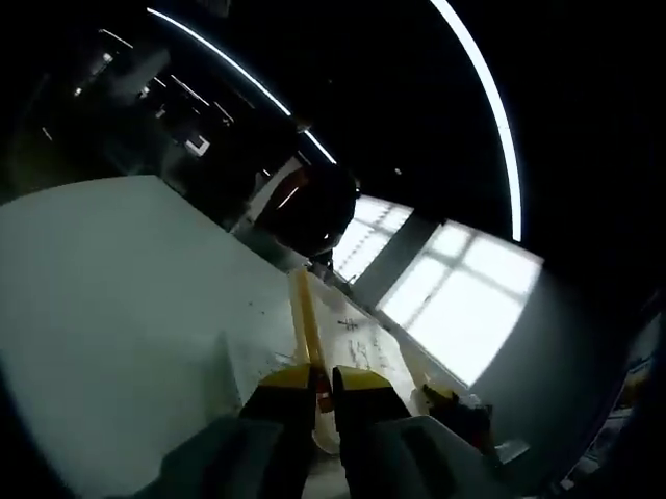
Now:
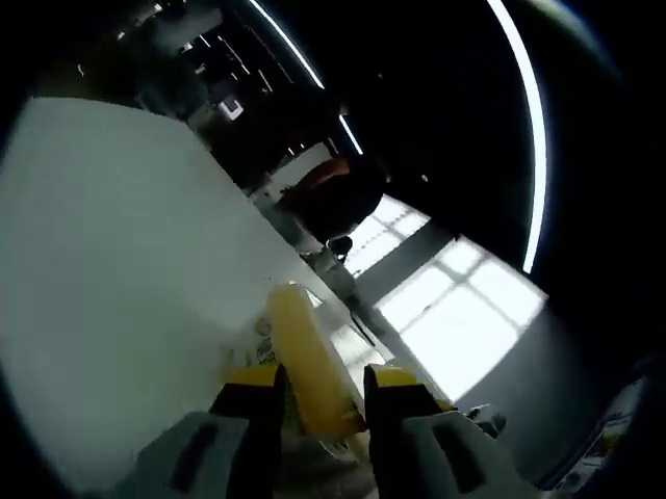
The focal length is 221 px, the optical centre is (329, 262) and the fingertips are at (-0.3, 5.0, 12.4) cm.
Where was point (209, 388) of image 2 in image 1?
[200, 408]
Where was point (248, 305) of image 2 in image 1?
[231, 329]
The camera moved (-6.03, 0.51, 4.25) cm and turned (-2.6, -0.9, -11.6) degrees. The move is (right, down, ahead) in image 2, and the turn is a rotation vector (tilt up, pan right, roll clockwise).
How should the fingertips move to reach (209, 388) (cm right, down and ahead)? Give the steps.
Match in image 1: (200, 408)
Lens distortion: too large to triangulate
Depth by eye ≈ 13.0 cm
Right of the camera ≈ -9.2 cm
Down from the camera ≈ 9.6 cm
From the fingertips = (right, down, depth) - fingertips = (-9.2, 9.6, 13.0) - (-0.3, 5.0, 12.4) = (-8.9, 4.6, 0.6) cm
Is that point where the fingertips would close? no
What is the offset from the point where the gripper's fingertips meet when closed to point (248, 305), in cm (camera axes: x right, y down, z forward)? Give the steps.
Match in image 1: (231, 329)
Lens distortion: too large to triangulate
Depth by eye ≈ 28.8 cm
Right of the camera ≈ -11.3 cm
Down from the camera ≈ 5.9 cm
From the fingertips = (right, down, depth) - fingertips = (-11.3, 5.9, 28.8) - (-0.3, 5.0, 12.4) = (-11.0, 0.9, 16.4) cm
Is that point where the fingertips would close? no
